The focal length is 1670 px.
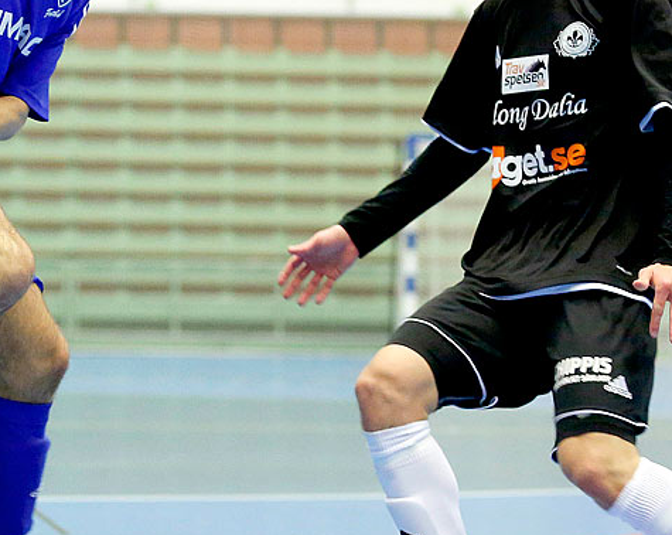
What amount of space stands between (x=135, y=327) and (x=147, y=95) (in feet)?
7.35

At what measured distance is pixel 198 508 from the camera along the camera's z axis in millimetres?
6519

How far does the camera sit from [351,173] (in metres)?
16.3

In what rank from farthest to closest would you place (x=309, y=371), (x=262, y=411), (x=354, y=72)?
(x=354, y=72) → (x=309, y=371) → (x=262, y=411)

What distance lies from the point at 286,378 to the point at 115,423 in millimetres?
3570

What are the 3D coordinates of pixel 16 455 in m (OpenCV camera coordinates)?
(-0.80, 0.47, 4.13)

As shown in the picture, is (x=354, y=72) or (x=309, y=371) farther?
(x=354, y=72)

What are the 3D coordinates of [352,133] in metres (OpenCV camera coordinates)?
(0.17, -1.31, 16.29)

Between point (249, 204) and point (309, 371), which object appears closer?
point (309, 371)

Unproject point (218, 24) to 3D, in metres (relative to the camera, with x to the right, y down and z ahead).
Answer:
(-1.13, -2.33, 15.92)

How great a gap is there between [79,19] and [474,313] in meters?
1.30

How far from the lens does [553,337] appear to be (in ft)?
12.6

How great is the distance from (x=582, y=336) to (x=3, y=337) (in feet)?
4.48

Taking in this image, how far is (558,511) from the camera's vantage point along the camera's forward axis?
21.7 feet

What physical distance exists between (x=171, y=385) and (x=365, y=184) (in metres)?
4.69

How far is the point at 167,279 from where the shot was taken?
52.7 feet

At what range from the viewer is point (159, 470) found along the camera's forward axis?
25.1 ft

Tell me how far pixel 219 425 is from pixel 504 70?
5.88m

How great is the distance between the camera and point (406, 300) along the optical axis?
50.1ft

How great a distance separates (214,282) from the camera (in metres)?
16.1

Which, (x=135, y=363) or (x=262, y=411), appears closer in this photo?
(x=262, y=411)

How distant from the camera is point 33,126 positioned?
15.9 m

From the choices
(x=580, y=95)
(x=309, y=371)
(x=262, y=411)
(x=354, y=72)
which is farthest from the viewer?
(x=354, y=72)
